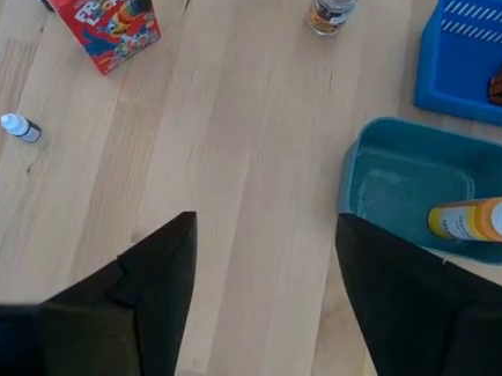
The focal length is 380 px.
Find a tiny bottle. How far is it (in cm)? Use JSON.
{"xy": [20, 130], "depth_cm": 33.3}
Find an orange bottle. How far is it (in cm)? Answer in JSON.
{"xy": [493, 220], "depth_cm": 28.5}
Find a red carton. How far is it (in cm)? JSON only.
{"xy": [94, 8], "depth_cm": 28.7}
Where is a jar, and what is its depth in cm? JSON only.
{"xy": [332, 1], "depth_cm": 35.0}
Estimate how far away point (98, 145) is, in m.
0.37
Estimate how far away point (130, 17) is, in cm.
32.4
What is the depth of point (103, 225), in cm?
35.3
